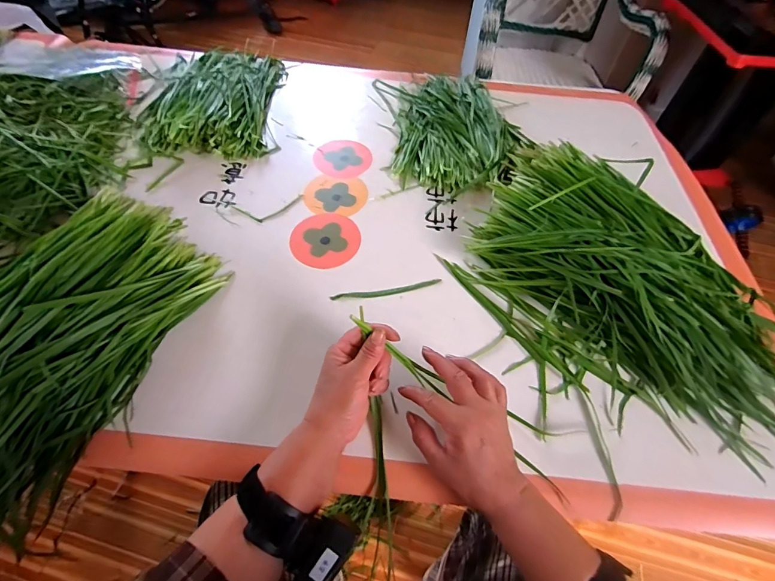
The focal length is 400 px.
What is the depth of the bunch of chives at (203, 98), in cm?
70.4
